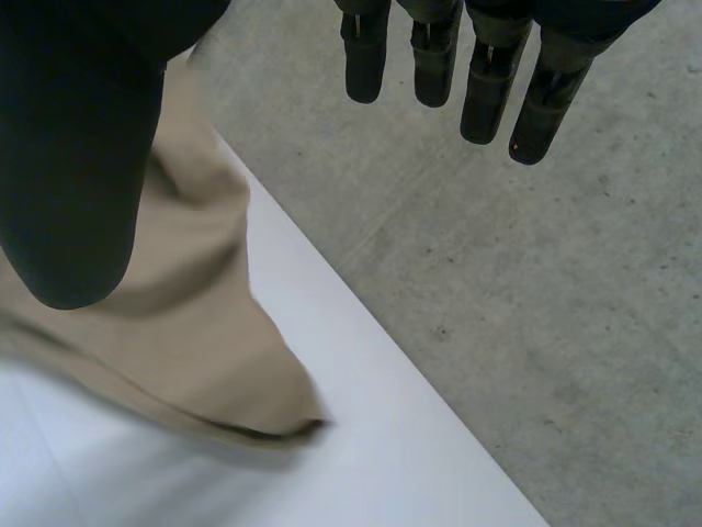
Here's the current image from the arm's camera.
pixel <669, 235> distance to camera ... 566 mm
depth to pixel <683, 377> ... 565 mm
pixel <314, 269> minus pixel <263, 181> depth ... -121 mm
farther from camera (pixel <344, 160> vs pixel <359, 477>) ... pixel <344, 160>
